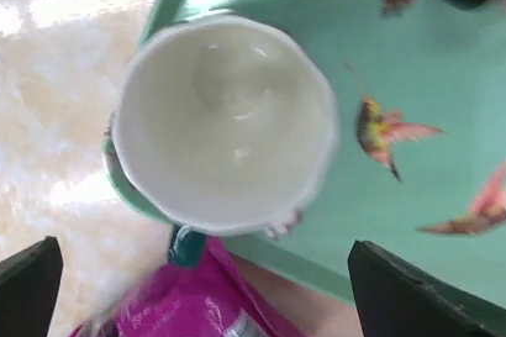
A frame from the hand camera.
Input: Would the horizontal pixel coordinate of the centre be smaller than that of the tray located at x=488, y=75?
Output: yes
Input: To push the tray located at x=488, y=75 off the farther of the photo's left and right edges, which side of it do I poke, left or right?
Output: right
